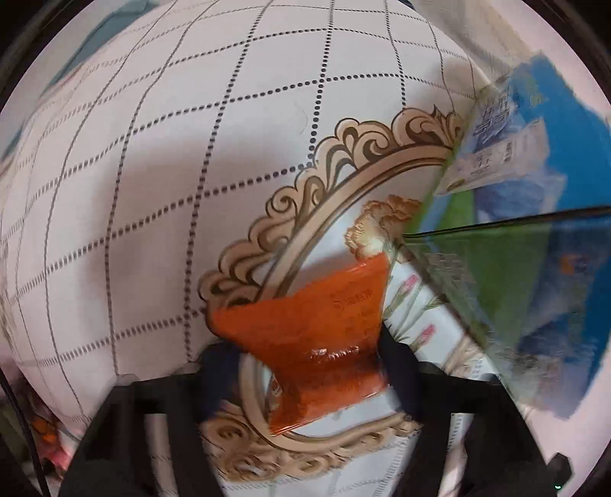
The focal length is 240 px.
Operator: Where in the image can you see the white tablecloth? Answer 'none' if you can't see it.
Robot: (153, 191)
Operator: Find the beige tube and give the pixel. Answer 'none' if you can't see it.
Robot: none
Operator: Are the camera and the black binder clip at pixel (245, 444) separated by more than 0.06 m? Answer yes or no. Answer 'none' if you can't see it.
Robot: none
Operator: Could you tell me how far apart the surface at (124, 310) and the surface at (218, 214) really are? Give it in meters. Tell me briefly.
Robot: The surface at (124, 310) and the surface at (218, 214) sit about 0.090 m from each other.
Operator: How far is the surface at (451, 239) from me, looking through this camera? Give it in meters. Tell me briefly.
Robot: Measured from the camera, the surface at (451, 239) is 0.081 m away.
